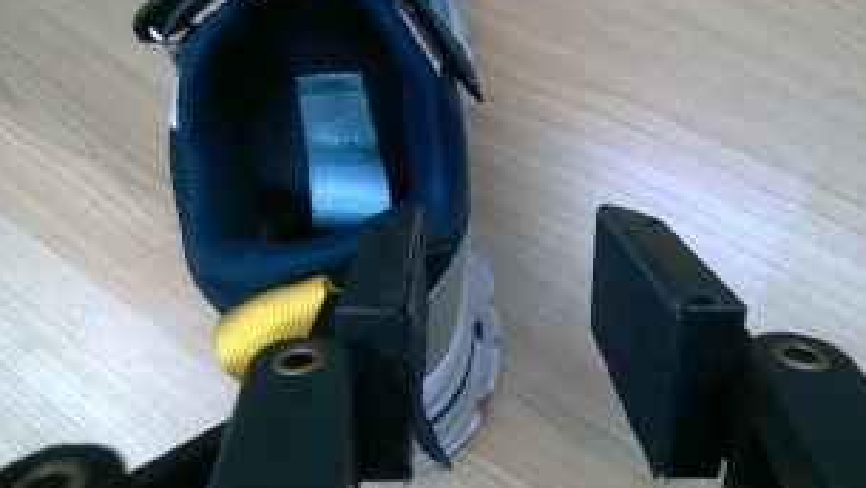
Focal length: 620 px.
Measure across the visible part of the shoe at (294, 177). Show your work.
True span: about 7.1 cm
Edge pixels: (177, 203), (463, 141)
Span in the image = sqrt((463 - 177)^2 + (203 - 141)^2) = 293 px
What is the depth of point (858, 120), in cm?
23.4
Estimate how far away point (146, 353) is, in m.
0.22
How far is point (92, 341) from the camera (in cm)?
21.8
